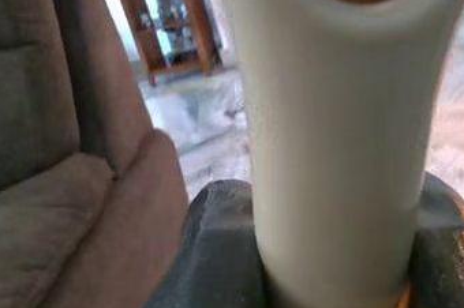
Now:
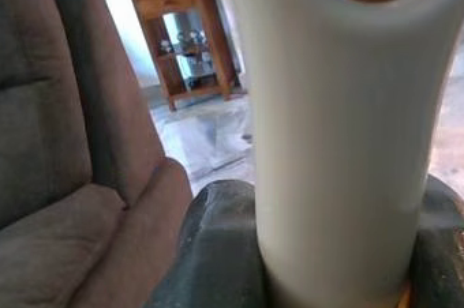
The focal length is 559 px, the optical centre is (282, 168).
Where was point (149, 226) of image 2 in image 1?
[138, 196]
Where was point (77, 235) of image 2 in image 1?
[67, 203]
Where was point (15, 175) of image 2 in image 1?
[2, 142]
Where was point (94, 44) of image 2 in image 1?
[82, 10]
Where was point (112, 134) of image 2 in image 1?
[100, 102]
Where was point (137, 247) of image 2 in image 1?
[127, 216]
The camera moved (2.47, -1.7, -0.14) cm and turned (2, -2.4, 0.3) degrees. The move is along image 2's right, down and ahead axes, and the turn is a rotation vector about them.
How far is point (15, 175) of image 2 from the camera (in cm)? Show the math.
Match in image 1: (2, 142)
Lens distortion: small
Corrected for the turn = (2, 142) rotated by (-2, 2.4, -0.3) degrees = (31, 163)
Parallax in x = 31 - 15 = 16 px
Pixels from centre = 31 - 282 = -251 px
Depth = (focal length * move right - pixels from centre * move ahead) / parallax = (559 * 2.47 - (-251) * (-0.14)) / 16 = (1380.73 - 35.14) / 16 = 1345.59 / 16 = 84.1 cm
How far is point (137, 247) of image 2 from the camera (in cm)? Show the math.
Match in image 1: (127, 216)
Lens distortion: small
Corrected for the turn = (127, 216) rotated by (-2, 2.4, -0.3) degrees = (152, 236)
Parallax in x = 152 - 137 = 15 px
Pixels from centre = 152 - 282 = -130 px
Depth = (focal length * move right - pixels from centre * move ahead) / parallax = (559 * 2.47 - (-130) * (-0.14)) / 15 = (1380.73 - 18.2) / 15 = 1362.53 / 15 = 90.8 cm
